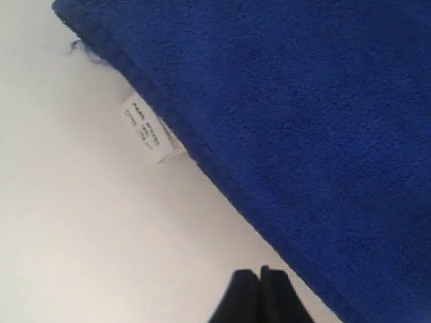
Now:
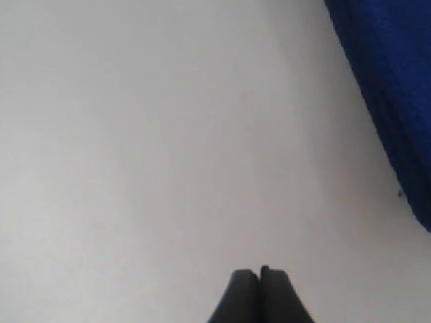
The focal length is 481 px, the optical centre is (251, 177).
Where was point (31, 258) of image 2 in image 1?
out of view
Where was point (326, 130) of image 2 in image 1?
hidden
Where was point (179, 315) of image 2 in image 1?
out of view
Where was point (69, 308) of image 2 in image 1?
out of view
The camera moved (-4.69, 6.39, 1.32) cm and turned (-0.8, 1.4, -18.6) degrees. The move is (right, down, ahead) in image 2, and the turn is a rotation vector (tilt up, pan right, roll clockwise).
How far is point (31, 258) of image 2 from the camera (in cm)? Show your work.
In image 1: out of view, so can't triangulate
Estimated depth ≈ 18.0 cm
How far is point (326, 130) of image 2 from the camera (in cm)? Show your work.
In image 1: hidden, so can't triangulate
Estimated depth ≈ 18.6 cm
